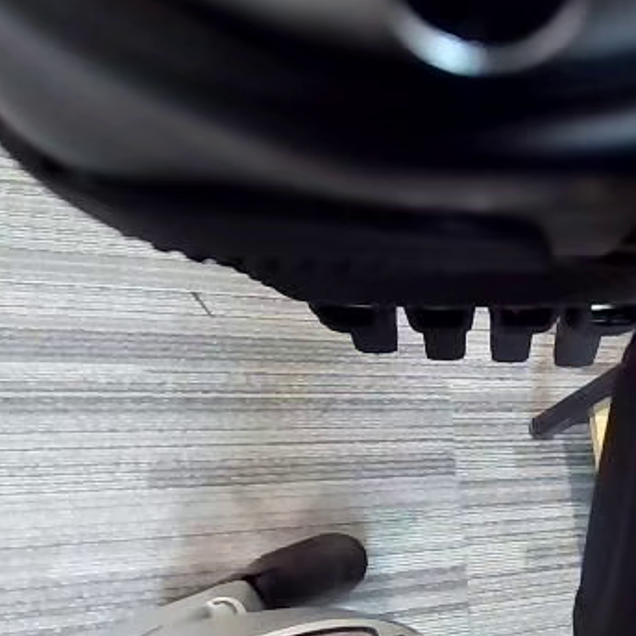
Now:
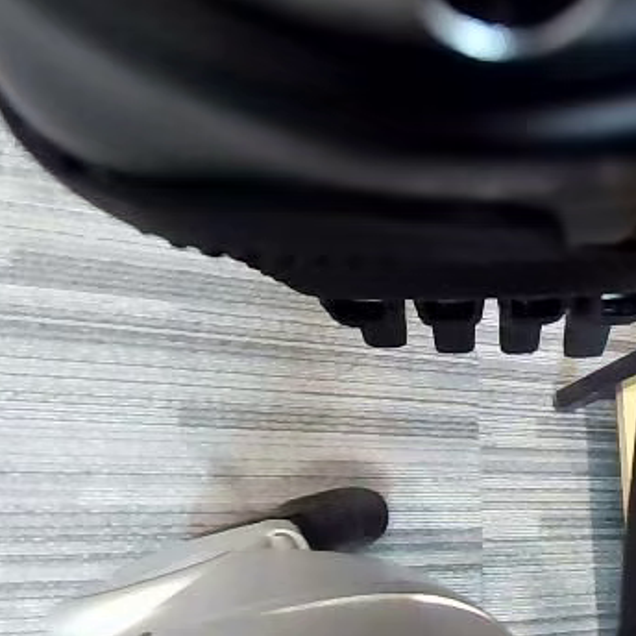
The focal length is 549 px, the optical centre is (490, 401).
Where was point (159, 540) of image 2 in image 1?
[132, 608]
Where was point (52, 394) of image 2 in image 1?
[18, 468]
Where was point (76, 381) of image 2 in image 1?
[41, 452]
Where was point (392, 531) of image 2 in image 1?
[373, 577]
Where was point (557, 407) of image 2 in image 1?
[534, 435]
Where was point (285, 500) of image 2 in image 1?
[260, 554]
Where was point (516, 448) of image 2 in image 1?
[496, 480]
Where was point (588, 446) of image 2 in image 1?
[569, 471]
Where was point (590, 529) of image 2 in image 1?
[578, 557]
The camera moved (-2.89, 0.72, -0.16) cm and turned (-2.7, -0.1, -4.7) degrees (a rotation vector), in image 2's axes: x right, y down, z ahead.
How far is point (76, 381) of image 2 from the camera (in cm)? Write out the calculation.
Same point in image 1: (41, 452)
Lens distortion: small
Corrected for the turn = (41, 452) rotated by (2.7, 0.1, 4.7) degrees = (42, 389)
Parallax in x = 42 − 76 = -34 px
Pixels from centre = 42 − 490 = -448 px
Depth = (focal length × move right − pixels from centre × move ahead) / parallax = (549 × (-2.89) − (-448) × (-0.16)) / (-34) = (-1586.61 − 71.68) / (-34) = -1658.29 / (-34) = 48.8 cm
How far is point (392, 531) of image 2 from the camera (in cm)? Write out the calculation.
Same point in image 1: (373, 577)
Lens distortion: small
Corrected for the turn = (373, 577) rotated by (2.7, 0.1, 4.7) degrees = (363, 539)
Parallax in x = 363 − 392 = -29 px
Pixels from centre = 363 − 490 = -127 px
Depth = (focal length × move right − pixels from centre × move ahead) / parallax = (549 × (-2.89) − (-127) × (-0.16)) / (-29) = (-1586.61 − 20.32) / (-29) = -1606.93 / (-29) = 55.4 cm
